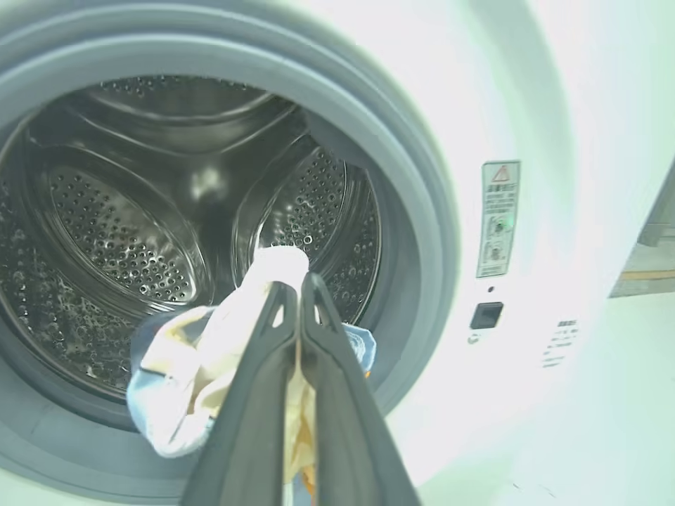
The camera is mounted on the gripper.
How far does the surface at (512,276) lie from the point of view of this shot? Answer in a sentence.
Relative to the camera, the surface at (512,276) sits at a depth of 24.9 centimeters.
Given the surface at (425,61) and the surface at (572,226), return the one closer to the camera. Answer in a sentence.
In the comparison between the surface at (425,61) and the surface at (572,226), the closer to the camera is the surface at (425,61).
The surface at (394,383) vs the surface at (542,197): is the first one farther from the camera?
yes
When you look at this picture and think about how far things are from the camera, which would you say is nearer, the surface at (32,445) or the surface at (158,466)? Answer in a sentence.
From the camera's viewpoint, the closer of the surface at (32,445) and the surface at (158,466) is the surface at (32,445).
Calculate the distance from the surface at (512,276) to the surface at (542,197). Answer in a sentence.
The 3D distance between the surface at (512,276) and the surface at (542,197) comes to 5.9 centimeters.
